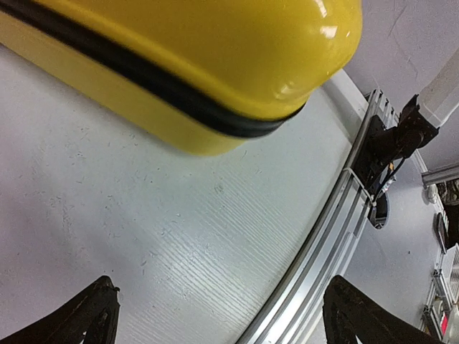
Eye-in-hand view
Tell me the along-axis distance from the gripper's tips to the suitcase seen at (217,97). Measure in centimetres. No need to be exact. 12cm.
